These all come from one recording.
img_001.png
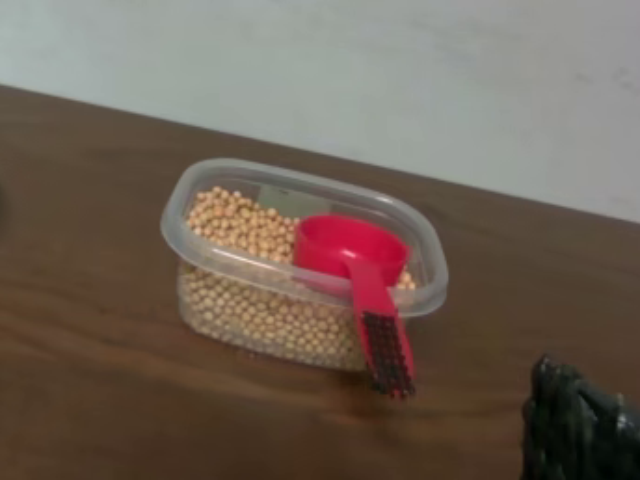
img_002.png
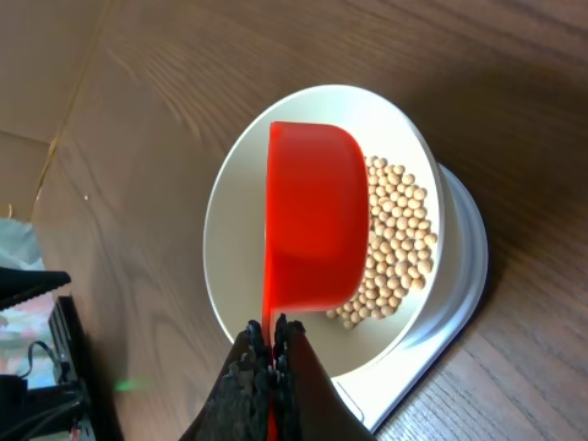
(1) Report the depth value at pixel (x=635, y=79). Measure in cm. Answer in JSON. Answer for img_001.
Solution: {"estimate_cm": 61.0}
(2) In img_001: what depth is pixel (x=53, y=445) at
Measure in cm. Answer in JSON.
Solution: {"estimate_cm": 26.2}
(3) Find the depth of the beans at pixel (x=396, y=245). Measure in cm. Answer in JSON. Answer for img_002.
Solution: {"estimate_cm": 25.0}
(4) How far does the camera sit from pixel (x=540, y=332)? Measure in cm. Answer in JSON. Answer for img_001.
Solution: {"estimate_cm": 45.0}
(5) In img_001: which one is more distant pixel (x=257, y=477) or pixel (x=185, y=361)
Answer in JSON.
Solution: {"estimate": "pixel (x=185, y=361)"}
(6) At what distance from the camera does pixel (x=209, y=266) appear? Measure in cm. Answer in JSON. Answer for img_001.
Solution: {"estimate_cm": 30.1}
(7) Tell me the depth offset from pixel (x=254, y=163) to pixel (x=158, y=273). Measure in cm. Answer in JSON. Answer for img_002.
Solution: {"estimate_cm": 21.1}
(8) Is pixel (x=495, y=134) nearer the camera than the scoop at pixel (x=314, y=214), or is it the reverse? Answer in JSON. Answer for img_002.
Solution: {"estimate": "scoop at pixel (x=314, y=214)"}
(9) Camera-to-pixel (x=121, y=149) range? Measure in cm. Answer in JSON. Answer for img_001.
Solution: {"estimate_cm": 51.7}
